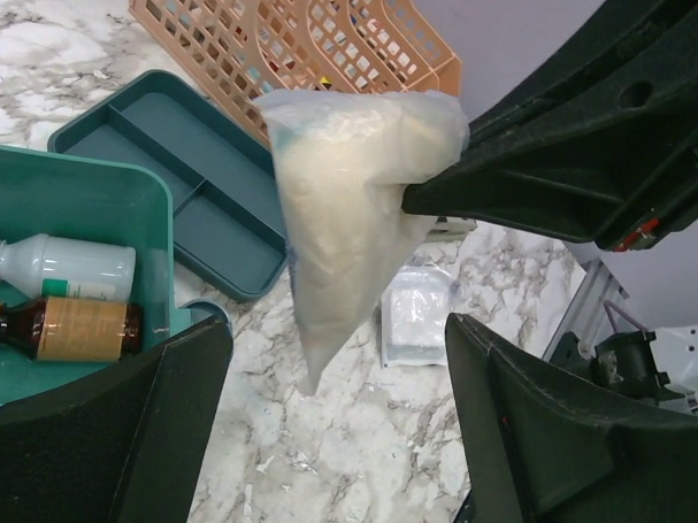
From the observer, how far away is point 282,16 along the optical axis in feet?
1.600

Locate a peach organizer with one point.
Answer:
(320, 44)

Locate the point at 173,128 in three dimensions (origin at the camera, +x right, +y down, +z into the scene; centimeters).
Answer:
(-17.6, -13.3, 45.4)

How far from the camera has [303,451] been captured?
1.275 feet

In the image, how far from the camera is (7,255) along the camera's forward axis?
0.302 meters

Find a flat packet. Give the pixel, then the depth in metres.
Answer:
(417, 314), 0.480 metres

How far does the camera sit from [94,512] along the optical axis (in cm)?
7.3

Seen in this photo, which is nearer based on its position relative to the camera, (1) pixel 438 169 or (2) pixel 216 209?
(1) pixel 438 169

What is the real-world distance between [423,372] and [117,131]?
390 millimetres

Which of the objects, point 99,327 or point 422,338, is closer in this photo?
point 99,327

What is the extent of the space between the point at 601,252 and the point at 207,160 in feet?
2.231

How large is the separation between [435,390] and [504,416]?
419 millimetres

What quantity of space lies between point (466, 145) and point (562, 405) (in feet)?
0.359

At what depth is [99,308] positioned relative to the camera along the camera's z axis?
31.1 centimetres

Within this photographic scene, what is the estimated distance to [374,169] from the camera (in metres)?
0.138

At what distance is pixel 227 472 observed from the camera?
0.351m

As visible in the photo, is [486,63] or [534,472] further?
[486,63]

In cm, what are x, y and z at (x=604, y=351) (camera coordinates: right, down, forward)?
(30.6, 10.7, 52.8)

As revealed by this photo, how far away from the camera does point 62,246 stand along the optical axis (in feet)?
1.036
